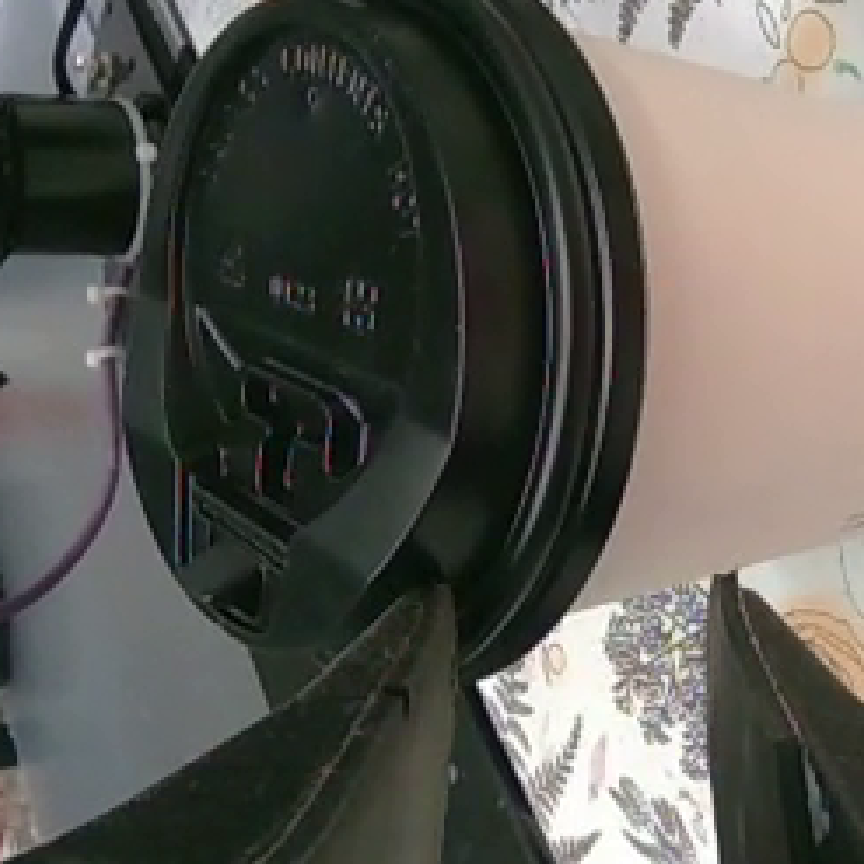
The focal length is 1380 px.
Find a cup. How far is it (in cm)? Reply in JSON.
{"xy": [540, 320], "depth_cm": 14.1}
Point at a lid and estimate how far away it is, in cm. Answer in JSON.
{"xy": [386, 355], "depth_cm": 14.7}
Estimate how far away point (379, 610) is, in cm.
15.0
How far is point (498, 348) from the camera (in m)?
0.138
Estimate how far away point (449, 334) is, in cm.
13.7
